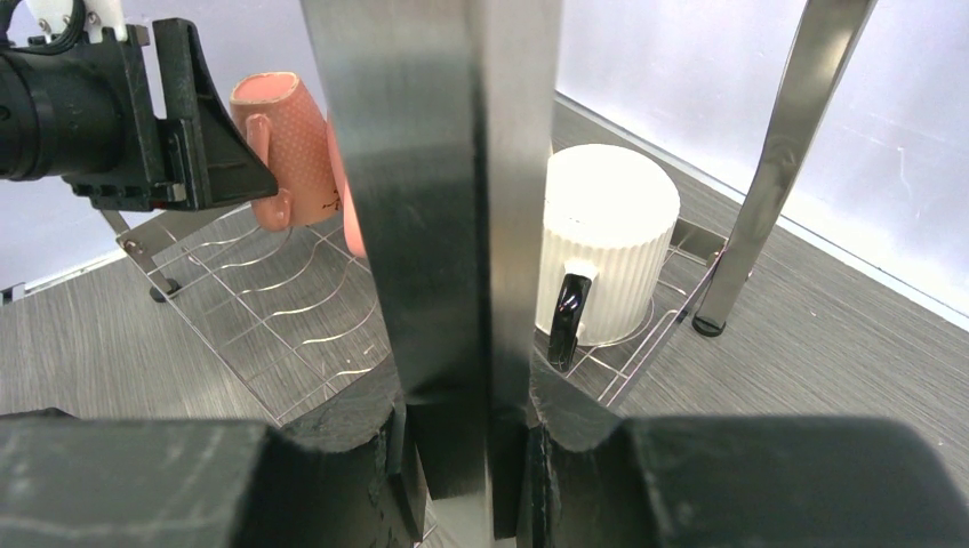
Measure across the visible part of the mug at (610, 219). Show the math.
Physical size ≈ 12.2 cm
Edges: (601, 344), (616, 146)
Apparent size = √((616 − 601)² + (344 − 146)²) = 199 px
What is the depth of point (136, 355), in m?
0.390
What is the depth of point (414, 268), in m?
0.064
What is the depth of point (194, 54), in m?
0.261
